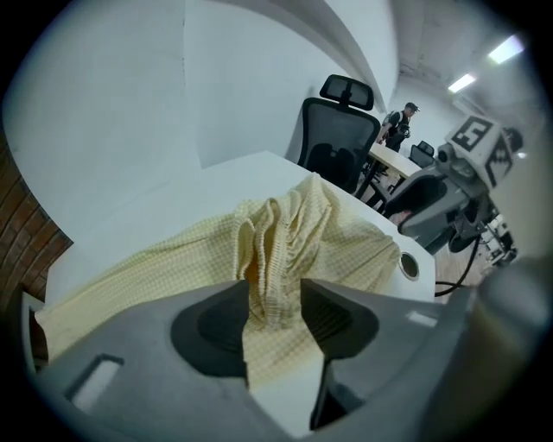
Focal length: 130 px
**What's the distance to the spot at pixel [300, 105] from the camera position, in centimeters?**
66.2 centimeters.

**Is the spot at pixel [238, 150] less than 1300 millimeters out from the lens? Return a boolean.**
True

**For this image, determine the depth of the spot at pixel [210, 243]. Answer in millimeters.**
164 millimeters.

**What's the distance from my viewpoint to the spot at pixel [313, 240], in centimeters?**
17.6 centimeters.

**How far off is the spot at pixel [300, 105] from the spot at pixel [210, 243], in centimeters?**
91.8 centimeters.

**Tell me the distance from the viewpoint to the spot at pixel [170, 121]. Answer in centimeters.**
19.9 centimeters.

